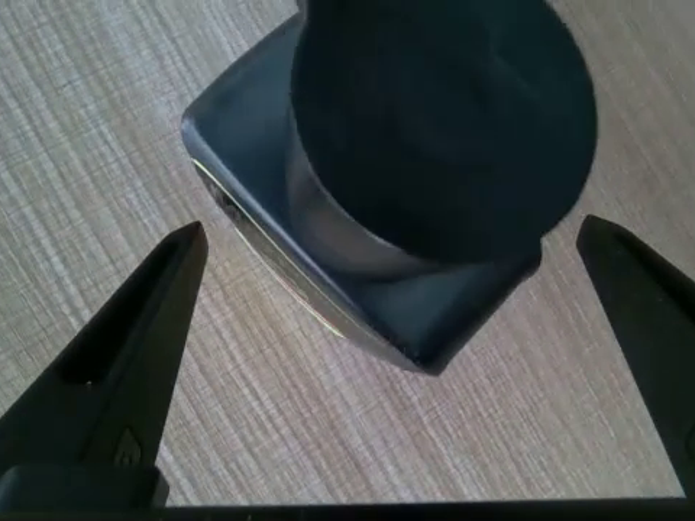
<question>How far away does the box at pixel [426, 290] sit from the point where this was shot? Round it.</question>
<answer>It's about 8 cm away.</answer>
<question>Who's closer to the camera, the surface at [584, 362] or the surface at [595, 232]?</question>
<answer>The surface at [595, 232] is closer.</answer>
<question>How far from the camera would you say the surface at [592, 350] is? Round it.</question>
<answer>The surface at [592, 350] sits about 19 cm away.</answer>
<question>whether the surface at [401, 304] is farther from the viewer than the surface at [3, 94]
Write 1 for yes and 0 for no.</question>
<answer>0</answer>
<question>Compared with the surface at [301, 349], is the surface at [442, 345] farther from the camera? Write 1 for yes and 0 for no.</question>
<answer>0</answer>
